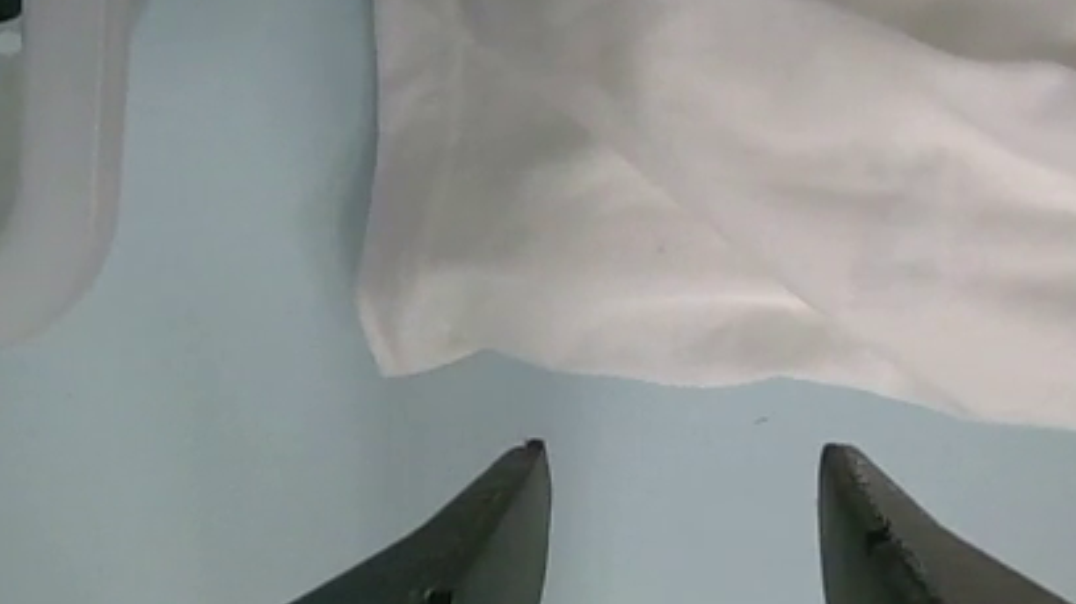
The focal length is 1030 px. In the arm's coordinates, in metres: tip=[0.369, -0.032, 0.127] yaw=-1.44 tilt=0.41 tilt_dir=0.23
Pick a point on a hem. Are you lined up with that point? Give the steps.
Hem: at (634, 312)
Going straight down, the gripper lands at: (702, 234)
Error right in the image ≈ -0.016 m
Error up in the image ≈ -0.022 m
Image right, in the arm's axes = (cos(yaw), sin(yaw)) = (cos(-1.44), sin(-1.44)) = (0.130, -0.991)
Image up, in the arm's axes = (-sin(yaw), cos(yaw)) = (0.991, 0.130)
Move = error right × image right + error up × image up = -0.016 × (0.130, -0.991) + (-0.022) × (0.991, 0.130) = (-0.024, 0.013) m
Target = tip + move = (0.369, -0.032) + (-0.024, 0.013) = (0.345, -0.019) m
Length of the move = √((-0.024)² + 0.013²) = 0.027 m
Lined up (within 0.02 m)? 0.027 ≥ 0.02, so no
